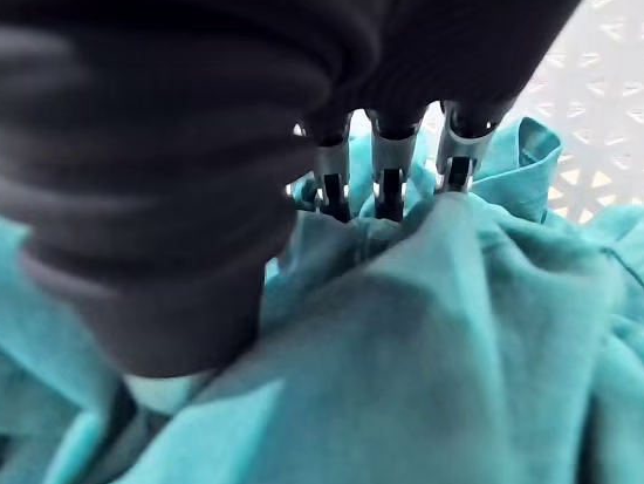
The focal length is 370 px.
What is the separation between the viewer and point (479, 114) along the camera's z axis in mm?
103

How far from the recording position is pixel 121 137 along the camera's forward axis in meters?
0.051

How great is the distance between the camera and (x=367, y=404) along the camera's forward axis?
0.252 feet

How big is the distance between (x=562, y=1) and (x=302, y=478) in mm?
99

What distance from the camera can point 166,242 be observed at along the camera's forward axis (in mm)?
62

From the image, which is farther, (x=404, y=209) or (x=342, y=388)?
(x=404, y=209)

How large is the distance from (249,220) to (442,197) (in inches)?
2.52

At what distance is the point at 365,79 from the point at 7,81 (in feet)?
0.186

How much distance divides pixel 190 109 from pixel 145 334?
4.5cm

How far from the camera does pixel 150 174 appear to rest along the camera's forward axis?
5.4 centimetres

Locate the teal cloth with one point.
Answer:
(459, 363)

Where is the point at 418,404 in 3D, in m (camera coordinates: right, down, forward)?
(0.021, 0.035, 0.077)

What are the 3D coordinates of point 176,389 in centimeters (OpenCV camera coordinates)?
(-3.3, 3.4, 8.2)

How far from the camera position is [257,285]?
0.079 m

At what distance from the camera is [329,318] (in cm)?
8.8

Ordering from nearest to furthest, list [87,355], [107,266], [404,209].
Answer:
[107,266] → [87,355] → [404,209]

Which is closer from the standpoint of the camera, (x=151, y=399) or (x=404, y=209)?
(x=151, y=399)

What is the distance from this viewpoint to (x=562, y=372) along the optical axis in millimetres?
85
